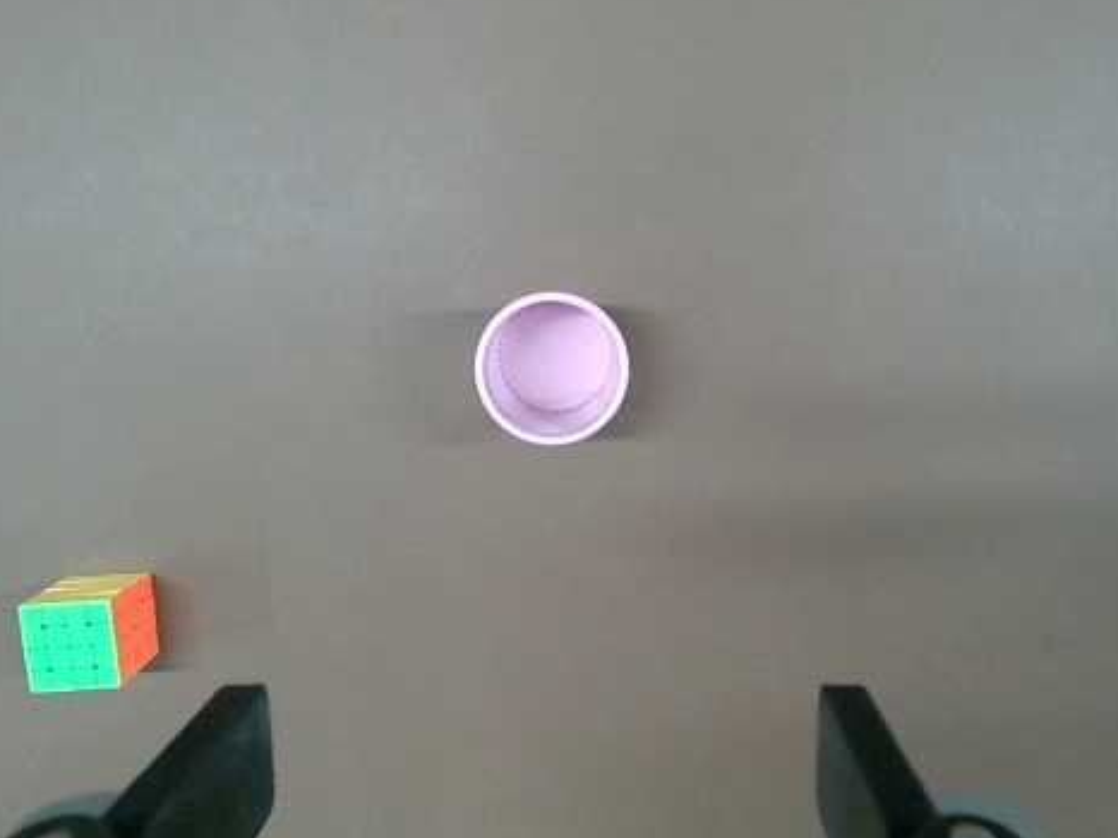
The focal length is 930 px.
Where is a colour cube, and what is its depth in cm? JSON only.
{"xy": [87, 630], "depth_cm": 59.1}
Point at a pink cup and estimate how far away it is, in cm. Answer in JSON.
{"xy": [553, 358], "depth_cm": 63.4}
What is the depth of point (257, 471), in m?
0.643
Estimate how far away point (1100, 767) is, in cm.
69.2
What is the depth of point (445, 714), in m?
0.670
